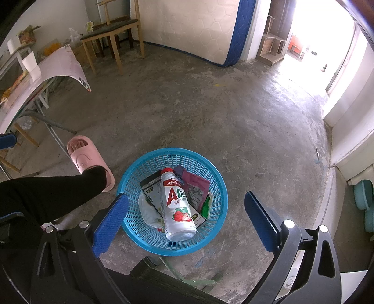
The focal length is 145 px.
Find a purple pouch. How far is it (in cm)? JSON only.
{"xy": [195, 187], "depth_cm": 38.6}
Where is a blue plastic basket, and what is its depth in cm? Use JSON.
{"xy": [216, 220], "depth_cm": 29.9}
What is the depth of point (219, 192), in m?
0.33
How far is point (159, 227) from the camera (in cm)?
35.8
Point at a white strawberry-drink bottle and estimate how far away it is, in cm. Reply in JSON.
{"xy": [176, 207], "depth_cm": 29.2}
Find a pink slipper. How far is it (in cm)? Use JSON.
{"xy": [87, 159], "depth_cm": 42.9}
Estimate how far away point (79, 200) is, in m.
0.31
